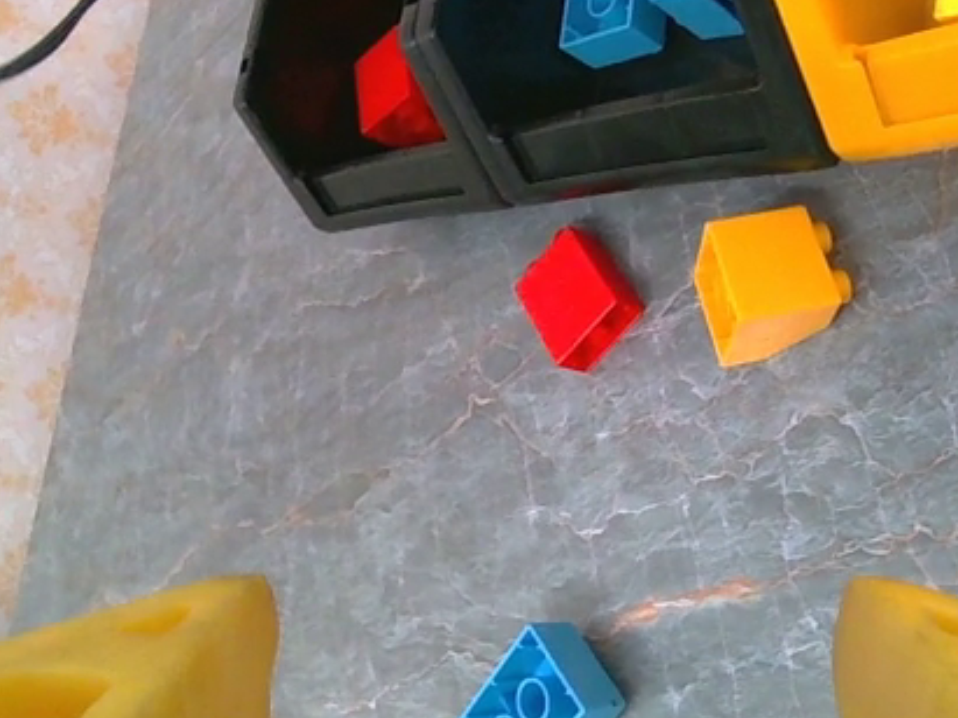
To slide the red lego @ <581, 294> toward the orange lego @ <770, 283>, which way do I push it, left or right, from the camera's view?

right

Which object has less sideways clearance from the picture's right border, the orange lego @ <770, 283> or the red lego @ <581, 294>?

the orange lego

